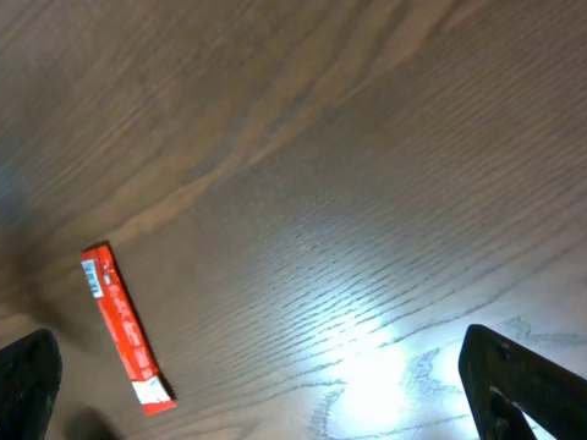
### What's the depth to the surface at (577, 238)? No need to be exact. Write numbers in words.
Twenty-six centimetres.

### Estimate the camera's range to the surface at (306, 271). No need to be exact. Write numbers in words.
Twenty-nine centimetres.

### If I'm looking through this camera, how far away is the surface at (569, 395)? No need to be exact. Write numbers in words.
Seven centimetres.

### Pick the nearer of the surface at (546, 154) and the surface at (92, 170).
The surface at (546, 154).

